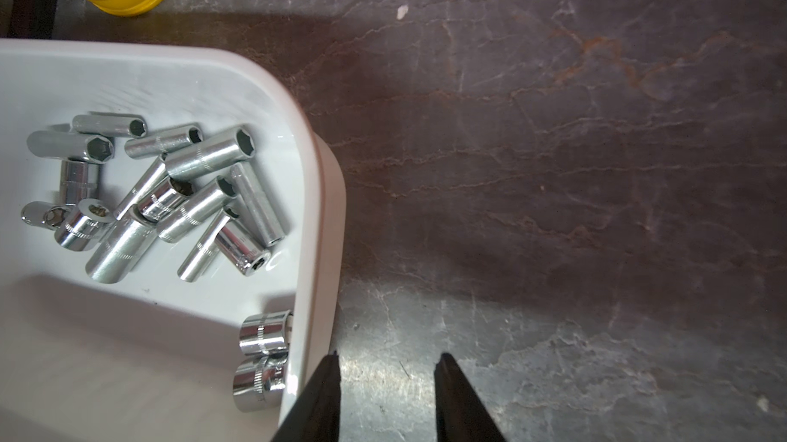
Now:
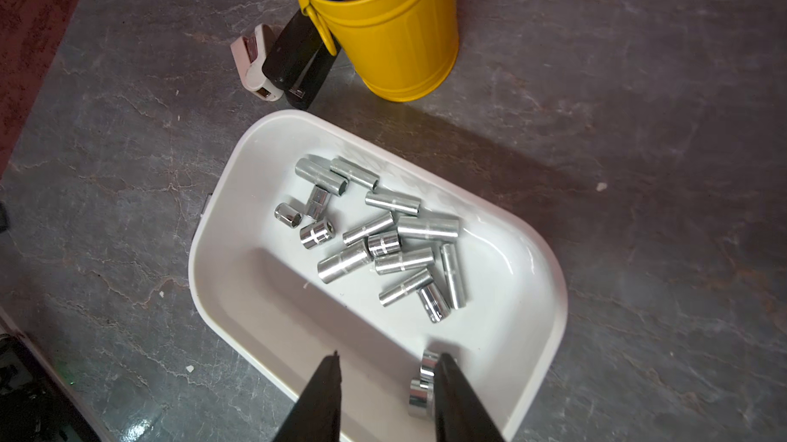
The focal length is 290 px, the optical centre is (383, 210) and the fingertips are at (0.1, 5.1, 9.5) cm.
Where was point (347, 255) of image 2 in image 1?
[116, 234]
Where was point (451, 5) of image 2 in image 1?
out of view
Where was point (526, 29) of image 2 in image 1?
out of view
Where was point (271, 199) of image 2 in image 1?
[24, 205]
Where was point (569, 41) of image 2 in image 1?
out of view
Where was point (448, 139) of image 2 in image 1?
[213, 34]
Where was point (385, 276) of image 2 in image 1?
[181, 241]
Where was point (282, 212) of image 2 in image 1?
[35, 214]
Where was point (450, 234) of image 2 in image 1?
[230, 149]
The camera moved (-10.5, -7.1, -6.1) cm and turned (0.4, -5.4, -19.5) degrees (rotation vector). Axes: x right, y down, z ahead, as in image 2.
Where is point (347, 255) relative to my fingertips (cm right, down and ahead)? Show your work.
In image 1: (116, 234)
Lens distortion: small
Without the rotation = (116, 234) rotated by (-0.4, 5.4, 19.5) degrees = (169, 155)
Shift in x = 169 − 347 = -178 px
Pixels from centre = 169 − 383 = -214 px
Depth = (focal length × move right − pixels from centre × move ahead) ÷ shift = (290 × (-10.5) − (-214) × (-6.1)) ÷ (-178) = (-3045 − 1305.4) ÷ (-178) = -4350.4 ÷ (-178) = 24.4 cm
Right of the camera ≈ -3.0 cm
Down from the camera ≈ 3.5 cm
From the fingertips = (right, down, depth) − fingertips = (-3.0, 3.5, 24.4) − (0.1, 5.1, 9.5) = (-3.1, -1.6, 14.9) cm
If I closed now, would that point be between the fingertips? no
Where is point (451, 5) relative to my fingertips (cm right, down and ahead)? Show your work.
In image 1: out of view, so can't triangulate
Depth ≈ 19.8 cm
Right of the camera ≈ 4.7 cm
Down from the camera ≈ -13.1 cm
From the fingertips = (right, down, depth) − fingertips = (4.7, -13.1, 19.8) − (0.1, 5.1, 9.5) = (4.6, -18.2, 10.3) cm
If I closed now, would that point be between the fingertips? no
